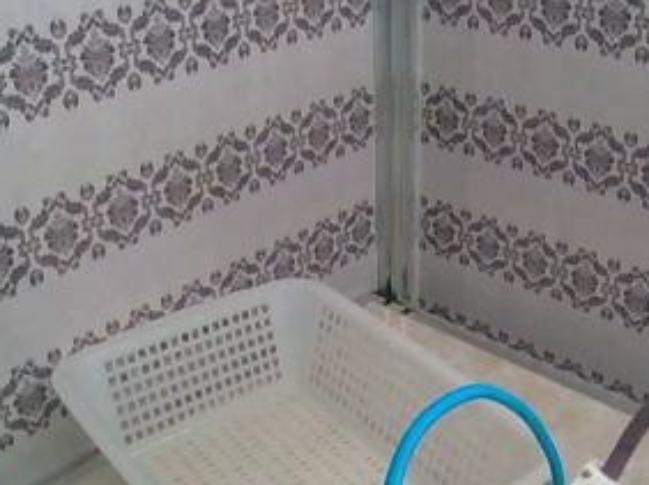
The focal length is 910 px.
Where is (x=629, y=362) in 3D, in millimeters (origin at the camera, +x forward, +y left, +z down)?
(901, -310, 122)

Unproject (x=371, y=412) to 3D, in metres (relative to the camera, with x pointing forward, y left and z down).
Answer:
(0.794, -0.042, 0.150)

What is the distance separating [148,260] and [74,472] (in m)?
0.197

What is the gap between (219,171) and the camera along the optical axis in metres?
0.856

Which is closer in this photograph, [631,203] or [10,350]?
[10,350]

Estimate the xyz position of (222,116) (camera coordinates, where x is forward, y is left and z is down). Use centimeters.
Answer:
(83.9, 9.3, -11.5)

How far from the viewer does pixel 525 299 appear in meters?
0.972

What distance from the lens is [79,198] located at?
754mm

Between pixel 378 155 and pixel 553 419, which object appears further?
pixel 378 155

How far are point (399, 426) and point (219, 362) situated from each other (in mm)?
179

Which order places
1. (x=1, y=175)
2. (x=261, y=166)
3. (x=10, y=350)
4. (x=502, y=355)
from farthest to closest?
(x=502, y=355) → (x=261, y=166) → (x=10, y=350) → (x=1, y=175)

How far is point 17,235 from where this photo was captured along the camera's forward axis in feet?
2.372

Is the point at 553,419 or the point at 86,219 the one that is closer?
the point at 86,219

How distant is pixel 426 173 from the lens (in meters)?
1.010

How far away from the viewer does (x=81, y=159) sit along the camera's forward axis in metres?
0.746

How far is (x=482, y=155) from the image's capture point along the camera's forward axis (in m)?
0.946

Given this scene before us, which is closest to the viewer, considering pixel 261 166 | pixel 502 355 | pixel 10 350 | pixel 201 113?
pixel 10 350

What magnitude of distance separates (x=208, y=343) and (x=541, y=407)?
12.49 inches

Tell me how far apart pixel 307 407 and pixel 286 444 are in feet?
0.182

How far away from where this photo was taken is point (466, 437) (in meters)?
0.704

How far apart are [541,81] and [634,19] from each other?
0.373 feet

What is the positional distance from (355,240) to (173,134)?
29.7 centimetres

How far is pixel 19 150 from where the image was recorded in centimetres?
70.2
